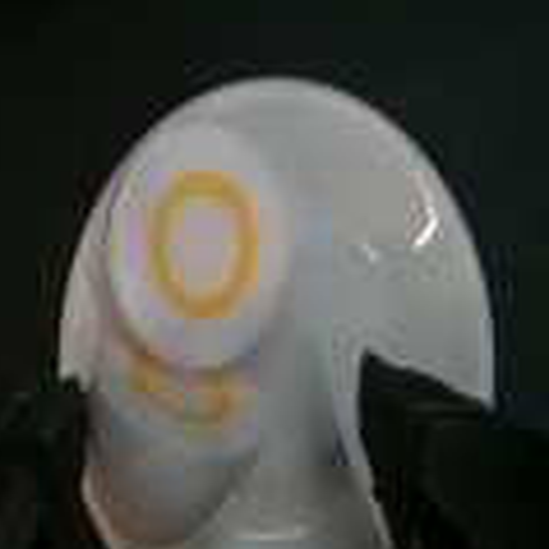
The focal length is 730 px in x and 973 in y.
Give me the range from the camera to the surface at (334, 242).
The camera sees the surface at (334, 242) at a depth of 184 millimetres.
depth from camera for the surface at (260, 80)
The distance between the camera and the surface at (260, 80) comes out to 189 millimetres.
depth of the small white plate located at (403, 306)
In camera coordinates, the small white plate located at (403, 306) has a depth of 182 millimetres.
